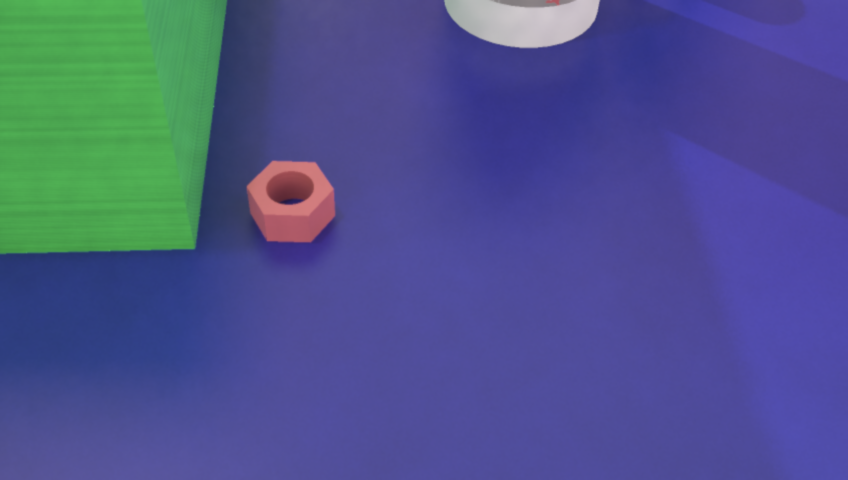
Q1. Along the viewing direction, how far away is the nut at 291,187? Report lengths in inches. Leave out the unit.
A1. 10.3

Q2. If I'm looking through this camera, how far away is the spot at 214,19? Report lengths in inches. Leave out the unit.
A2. 11.7

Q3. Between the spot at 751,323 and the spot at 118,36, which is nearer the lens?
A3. spot at 118,36

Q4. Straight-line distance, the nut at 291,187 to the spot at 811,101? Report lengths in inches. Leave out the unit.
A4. 6.2

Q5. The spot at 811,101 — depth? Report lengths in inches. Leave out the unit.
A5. 11.8

